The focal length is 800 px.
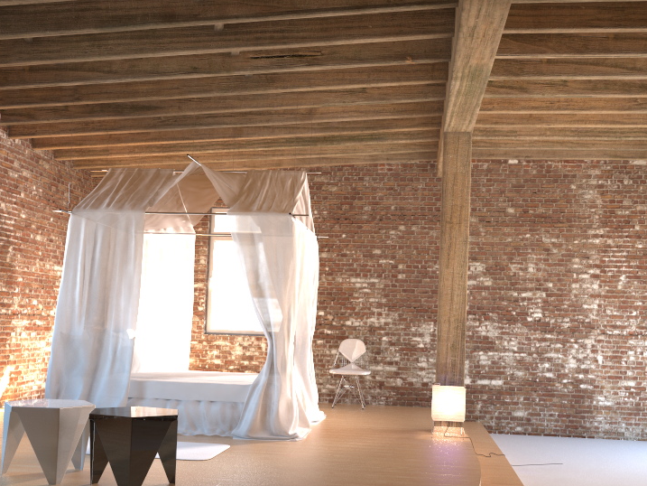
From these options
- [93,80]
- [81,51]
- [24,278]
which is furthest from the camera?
[24,278]

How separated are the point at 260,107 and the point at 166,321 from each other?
2.83 metres

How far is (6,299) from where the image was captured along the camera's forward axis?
9.14 metres

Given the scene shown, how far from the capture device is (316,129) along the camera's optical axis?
30.8 ft

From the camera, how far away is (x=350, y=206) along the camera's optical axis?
11076 mm

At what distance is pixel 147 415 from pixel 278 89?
3.87 meters

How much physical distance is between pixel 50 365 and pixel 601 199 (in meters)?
7.28

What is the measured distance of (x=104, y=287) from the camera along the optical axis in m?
7.67

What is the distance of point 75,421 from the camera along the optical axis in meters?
5.13

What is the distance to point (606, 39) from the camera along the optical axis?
676 cm

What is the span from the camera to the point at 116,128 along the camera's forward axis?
9039mm

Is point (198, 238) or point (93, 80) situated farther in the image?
point (198, 238)

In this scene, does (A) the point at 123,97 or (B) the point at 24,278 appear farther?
(B) the point at 24,278

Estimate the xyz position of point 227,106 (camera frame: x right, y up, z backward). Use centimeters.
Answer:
(-99, 140, -831)

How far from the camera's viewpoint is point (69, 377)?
7583 millimetres

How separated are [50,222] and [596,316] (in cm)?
726

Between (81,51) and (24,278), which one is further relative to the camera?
(24,278)

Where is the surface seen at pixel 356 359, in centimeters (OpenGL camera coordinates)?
(47, -161, -1085)

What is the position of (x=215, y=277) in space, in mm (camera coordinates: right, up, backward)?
(-1535, -497, -11283)

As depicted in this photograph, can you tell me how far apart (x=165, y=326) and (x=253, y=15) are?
15.0ft

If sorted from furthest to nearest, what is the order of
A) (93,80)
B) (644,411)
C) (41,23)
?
(644,411) > (93,80) > (41,23)

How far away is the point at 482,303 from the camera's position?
423 inches

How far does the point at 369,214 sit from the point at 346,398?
2.55m
